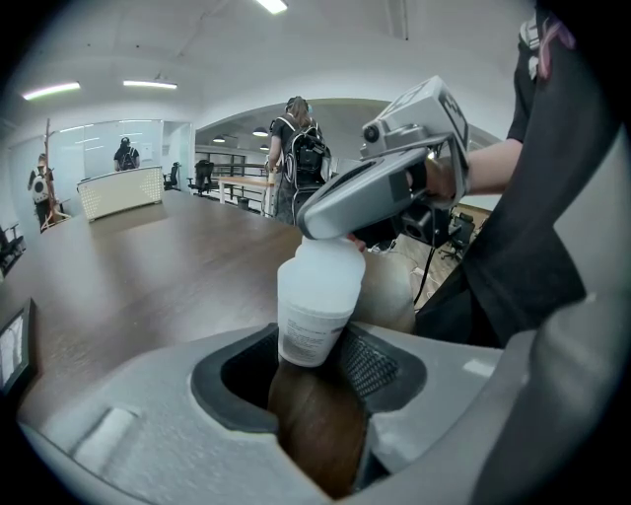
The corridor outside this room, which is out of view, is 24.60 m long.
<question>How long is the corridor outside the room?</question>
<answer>The corridor outside the room is 24.60 m long.</answer>
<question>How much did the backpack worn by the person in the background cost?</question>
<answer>The photo doesn't show what the backpack cost, so I can't tell.</answer>
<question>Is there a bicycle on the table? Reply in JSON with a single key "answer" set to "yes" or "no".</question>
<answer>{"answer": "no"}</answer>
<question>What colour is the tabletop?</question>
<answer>The tabletop is brown.</answer>
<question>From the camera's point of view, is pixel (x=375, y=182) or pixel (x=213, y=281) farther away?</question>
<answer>pixel (x=213, y=281)</answer>
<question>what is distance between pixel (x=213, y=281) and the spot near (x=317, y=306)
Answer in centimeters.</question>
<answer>14.5</answer>
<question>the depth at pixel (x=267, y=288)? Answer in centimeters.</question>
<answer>17.0</answer>
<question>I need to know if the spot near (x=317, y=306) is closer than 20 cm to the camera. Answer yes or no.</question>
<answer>Yes.</answer>
